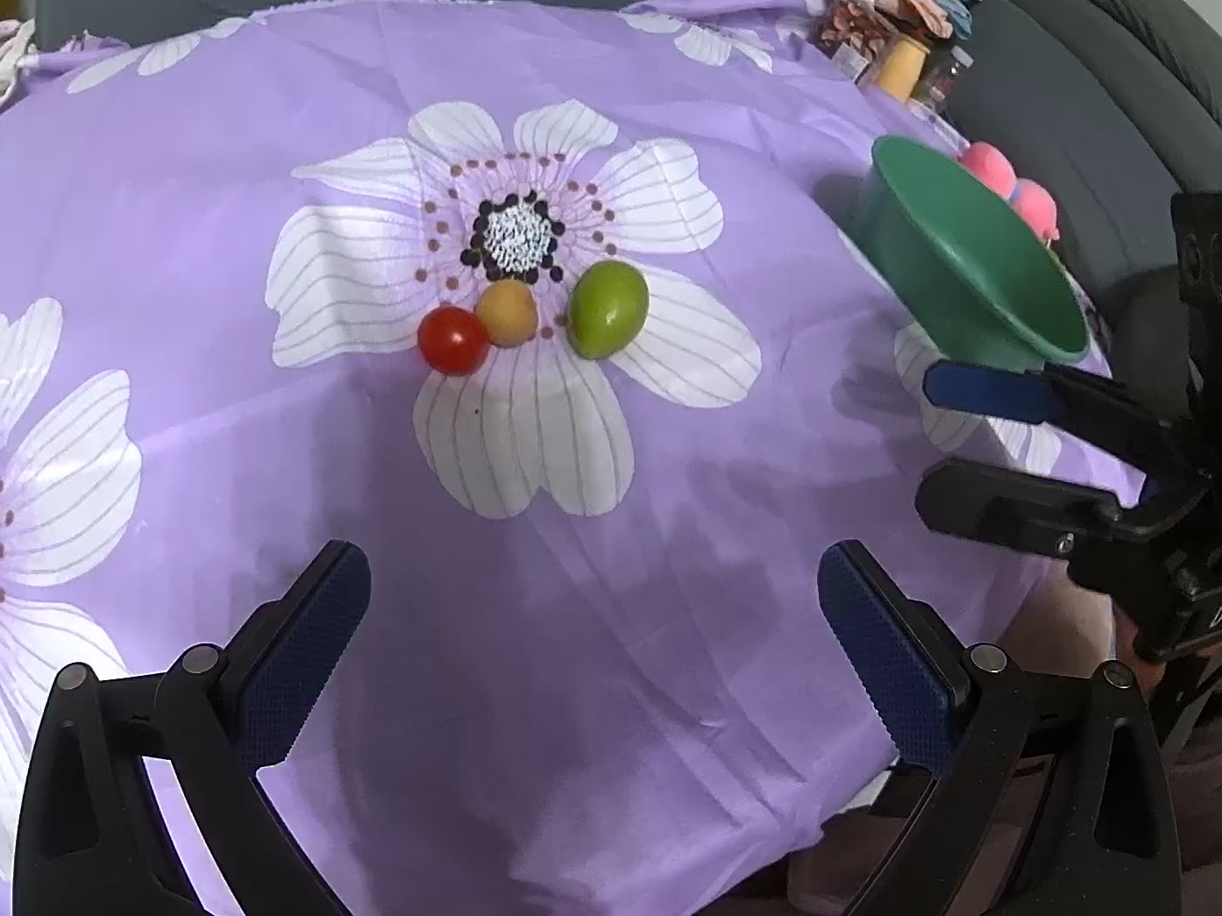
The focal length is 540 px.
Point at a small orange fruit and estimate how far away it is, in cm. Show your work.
Location: (507, 310)
Edge pixels: (495, 282), (521, 344)
Apparent span = sqrt((521 - 495)^2 + (344 - 282)^2) = 67 px
Physical span: about 2.7 cm
Distance from the camera = focal length * physical span / apparent span = 540 * 2.7 / 67 = 21.8 cm
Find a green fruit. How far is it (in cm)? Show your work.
Location: (609, 310)
Edge pixels: (603, 359), (613, 261)
Apparent span = sqrt((613 - 603)^2 + (359 - 261)^2) = 99 px
Physical span: about 4.2 cm
Distance from the camera = focal length * physical span / apparent span = 540 * 4.2 / 99 = 22.9 cm
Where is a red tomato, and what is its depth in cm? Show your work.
Location: (453, 339)
Edge pixels: (436, 309), (469, 375)
Apparent span = sqrt((469 - 436)^2 + (375 - 309)^2) = 74 px
Physical span: about 2.8 cm
Distance from the camera = focal length * physical span / apparent span = 540 * 2.8 / 74 = 20.4 cm
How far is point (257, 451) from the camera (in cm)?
14.9
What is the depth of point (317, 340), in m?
0.17
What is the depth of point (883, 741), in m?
0.14
